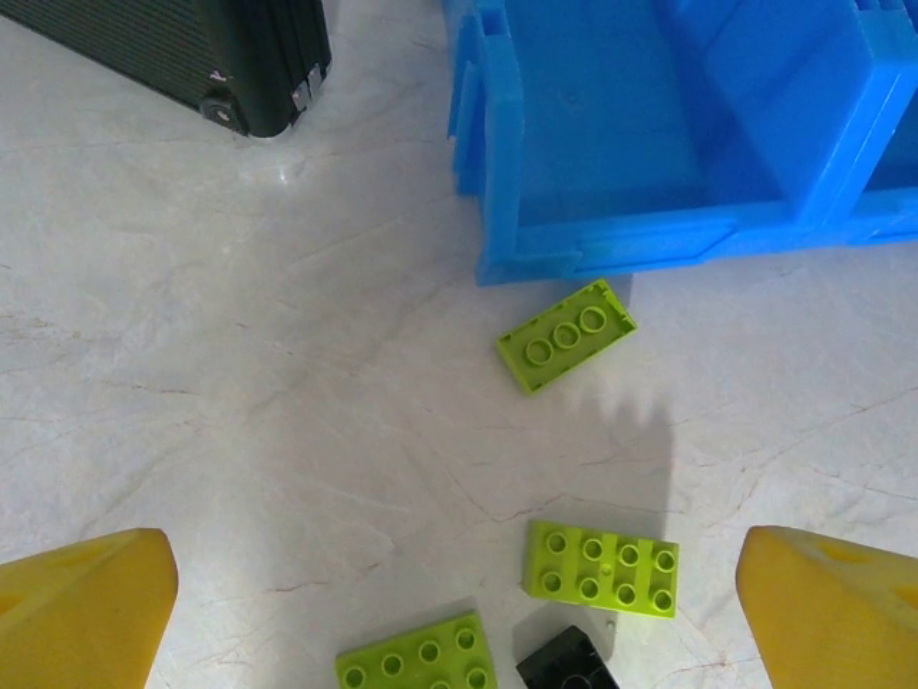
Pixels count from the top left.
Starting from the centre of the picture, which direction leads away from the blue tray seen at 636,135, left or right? Left.
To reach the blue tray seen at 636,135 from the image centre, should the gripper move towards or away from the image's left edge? Away from.
